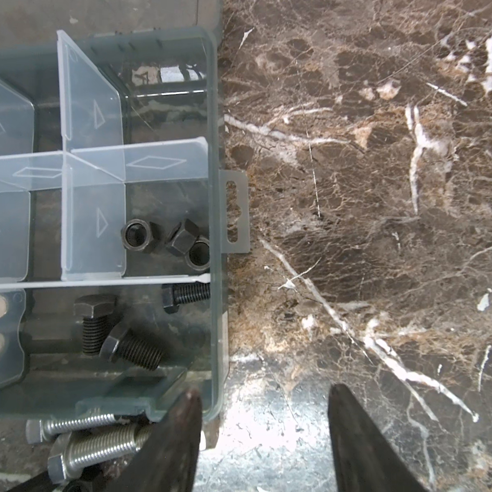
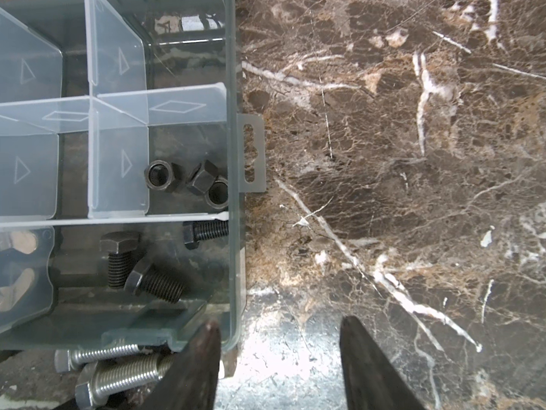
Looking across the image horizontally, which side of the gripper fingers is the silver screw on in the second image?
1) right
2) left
2)
